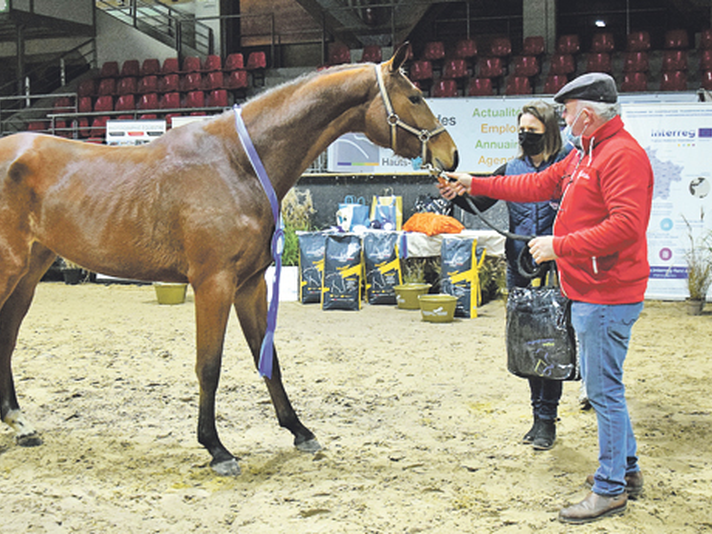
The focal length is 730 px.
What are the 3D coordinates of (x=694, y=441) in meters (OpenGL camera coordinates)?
(1.65, -0.86, -3.46)

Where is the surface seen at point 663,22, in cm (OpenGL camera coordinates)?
(605, 482, -1397)

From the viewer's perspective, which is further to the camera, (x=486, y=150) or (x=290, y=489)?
(x=486, y=150)

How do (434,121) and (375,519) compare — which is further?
(434,121)

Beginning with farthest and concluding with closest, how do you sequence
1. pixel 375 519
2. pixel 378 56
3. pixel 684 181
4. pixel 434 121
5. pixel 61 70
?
1. pixel 61 70
2. pixel 378 56
3. pixel 684 181
4. pixel 434 121
5. pixel 375 519

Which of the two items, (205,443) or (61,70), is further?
(61,70)

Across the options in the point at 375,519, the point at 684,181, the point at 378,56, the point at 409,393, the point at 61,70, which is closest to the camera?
the point at 375,519

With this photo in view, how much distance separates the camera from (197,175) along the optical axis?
3.23m

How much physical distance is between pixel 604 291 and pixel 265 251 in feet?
4.96

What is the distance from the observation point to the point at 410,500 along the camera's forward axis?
2834 millimetres

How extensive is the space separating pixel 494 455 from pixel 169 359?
3077mm

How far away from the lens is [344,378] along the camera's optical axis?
4952 mm

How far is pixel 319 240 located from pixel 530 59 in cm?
640

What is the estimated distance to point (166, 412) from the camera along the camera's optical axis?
4.22 metres

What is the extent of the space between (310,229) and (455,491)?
6.80 metres

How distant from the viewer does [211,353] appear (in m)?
3.26

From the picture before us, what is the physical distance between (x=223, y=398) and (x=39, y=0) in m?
14.7

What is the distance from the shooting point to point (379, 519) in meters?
2.67

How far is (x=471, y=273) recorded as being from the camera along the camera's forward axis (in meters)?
7.58

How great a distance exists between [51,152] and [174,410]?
5.16ft

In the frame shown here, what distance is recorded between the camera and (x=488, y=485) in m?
2.97

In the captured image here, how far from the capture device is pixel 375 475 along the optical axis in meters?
3.12

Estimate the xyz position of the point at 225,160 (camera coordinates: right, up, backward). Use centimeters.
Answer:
(-57, 47, -327)
